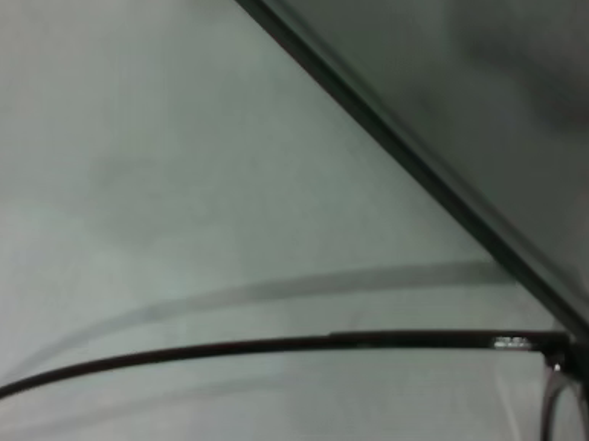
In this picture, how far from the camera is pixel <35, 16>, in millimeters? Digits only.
191

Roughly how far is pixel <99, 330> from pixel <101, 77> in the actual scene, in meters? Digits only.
0.051

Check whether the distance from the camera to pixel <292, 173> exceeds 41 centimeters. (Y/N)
N

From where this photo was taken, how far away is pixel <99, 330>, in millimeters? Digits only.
184

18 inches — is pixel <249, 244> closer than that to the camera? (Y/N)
Y

